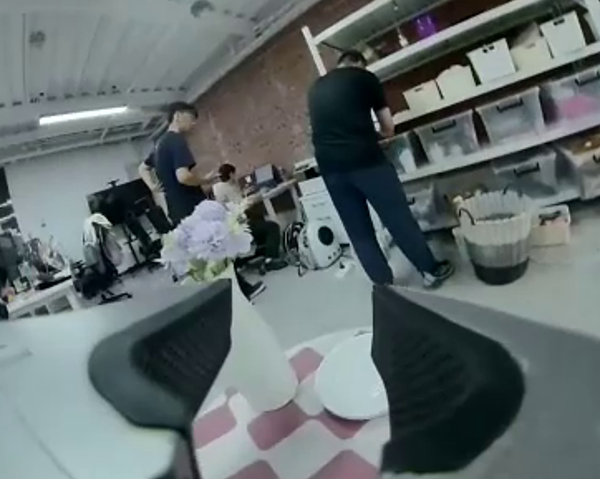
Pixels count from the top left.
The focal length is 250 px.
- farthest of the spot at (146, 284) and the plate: The spot at (146, 284).
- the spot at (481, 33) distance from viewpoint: 1.2 metres.
